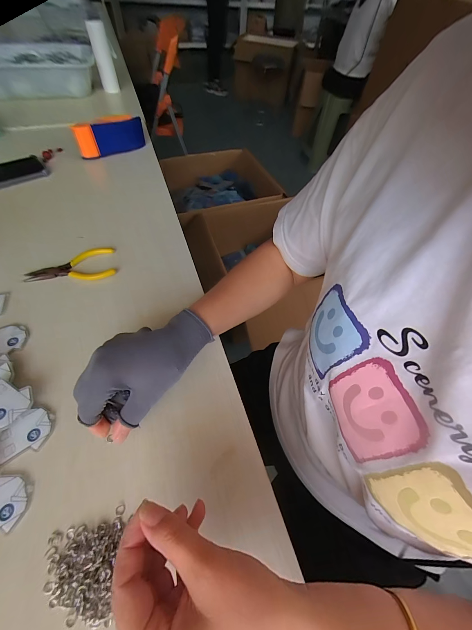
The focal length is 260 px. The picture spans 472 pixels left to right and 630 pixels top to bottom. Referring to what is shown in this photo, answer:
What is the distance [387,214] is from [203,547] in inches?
10.18

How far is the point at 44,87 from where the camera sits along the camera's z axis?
0.77m

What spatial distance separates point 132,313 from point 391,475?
12.96 inches

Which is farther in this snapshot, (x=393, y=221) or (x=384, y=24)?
(x=384, y=24)

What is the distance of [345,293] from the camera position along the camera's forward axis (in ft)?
0.68

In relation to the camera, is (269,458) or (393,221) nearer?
(393,221)

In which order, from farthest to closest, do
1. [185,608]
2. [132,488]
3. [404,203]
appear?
[132,488]
[404,203]
[185,608]

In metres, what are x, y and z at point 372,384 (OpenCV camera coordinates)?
(0.103, 0.052, 0.192)

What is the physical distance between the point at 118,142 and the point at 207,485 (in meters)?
0.69

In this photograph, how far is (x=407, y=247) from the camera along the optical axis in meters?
0.18

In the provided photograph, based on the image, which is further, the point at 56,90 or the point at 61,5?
the point at 61,5

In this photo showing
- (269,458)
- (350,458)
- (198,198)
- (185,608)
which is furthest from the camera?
(198,198)

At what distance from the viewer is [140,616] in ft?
0.47

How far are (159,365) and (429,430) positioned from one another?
8.37 inches

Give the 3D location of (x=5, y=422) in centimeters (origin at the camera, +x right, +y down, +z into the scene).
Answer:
(-23.1, 10.8, 25.6)

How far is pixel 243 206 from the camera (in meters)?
1.14

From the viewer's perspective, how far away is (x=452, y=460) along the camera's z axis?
0.480ft

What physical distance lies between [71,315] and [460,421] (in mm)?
407

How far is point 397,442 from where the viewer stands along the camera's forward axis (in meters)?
0.17

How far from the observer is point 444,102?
0.16 metres

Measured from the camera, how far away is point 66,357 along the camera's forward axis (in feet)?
1.04

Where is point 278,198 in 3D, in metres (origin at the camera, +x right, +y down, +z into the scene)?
(0.203, -0.554, 1.211)

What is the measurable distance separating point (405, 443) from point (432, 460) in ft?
0.06
